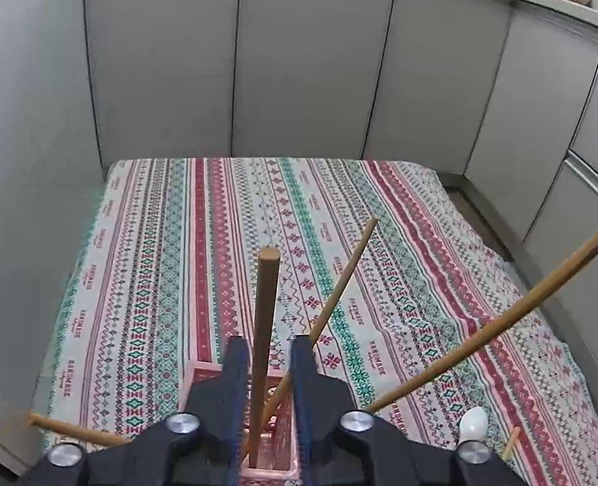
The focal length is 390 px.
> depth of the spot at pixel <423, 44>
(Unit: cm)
97.0 cm
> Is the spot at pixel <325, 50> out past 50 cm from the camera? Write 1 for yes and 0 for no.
1
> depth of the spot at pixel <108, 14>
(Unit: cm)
77.2 cm
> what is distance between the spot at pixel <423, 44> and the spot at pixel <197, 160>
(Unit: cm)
76.0 cm
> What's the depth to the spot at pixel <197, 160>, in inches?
25.7 in
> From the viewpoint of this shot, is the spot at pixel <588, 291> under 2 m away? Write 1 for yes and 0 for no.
1
